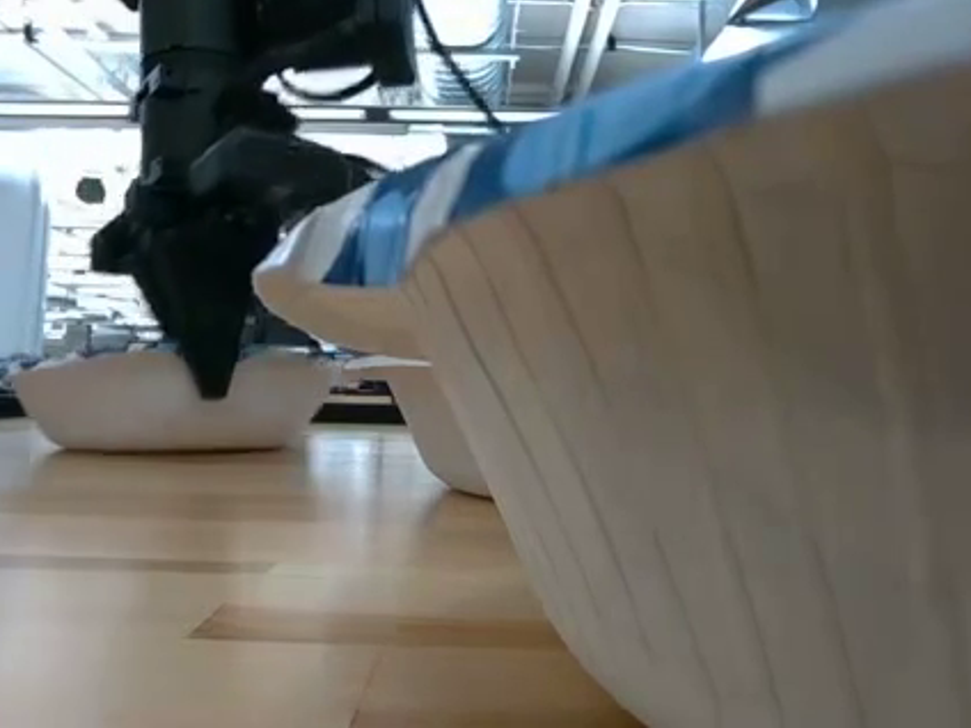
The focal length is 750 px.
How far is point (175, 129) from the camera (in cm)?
33.1
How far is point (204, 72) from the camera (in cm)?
33.6
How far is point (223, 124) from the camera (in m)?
0.337
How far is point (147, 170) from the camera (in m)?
0.335
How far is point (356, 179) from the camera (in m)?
0.302
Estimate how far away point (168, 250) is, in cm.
31.5
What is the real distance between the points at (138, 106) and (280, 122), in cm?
6.5
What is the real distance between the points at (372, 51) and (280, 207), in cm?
8.5
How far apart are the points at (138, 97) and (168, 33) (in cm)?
3.4
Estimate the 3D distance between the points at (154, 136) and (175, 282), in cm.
6.9
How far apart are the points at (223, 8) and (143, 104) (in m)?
0.058
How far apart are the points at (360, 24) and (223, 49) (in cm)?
6.4
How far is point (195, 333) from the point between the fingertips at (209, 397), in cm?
3.3
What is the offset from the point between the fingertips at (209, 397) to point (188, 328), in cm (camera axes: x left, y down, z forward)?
0.4, -3.2, -1.6
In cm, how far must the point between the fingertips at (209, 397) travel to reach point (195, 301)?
4.7
